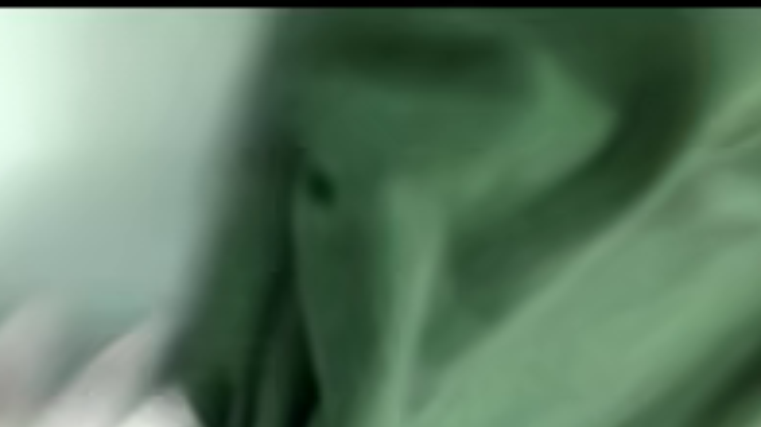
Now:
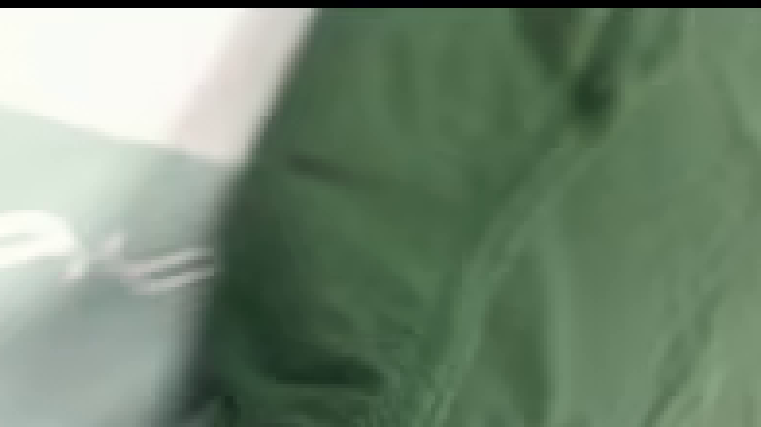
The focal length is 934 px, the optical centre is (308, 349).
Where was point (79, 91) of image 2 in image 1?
out of view
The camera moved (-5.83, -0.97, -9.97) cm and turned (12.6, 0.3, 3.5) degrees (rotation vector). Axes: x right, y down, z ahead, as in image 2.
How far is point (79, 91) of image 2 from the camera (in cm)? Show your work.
Match in image 1: out of view, so can't triangulate
Depth ≈ 14.1 cm
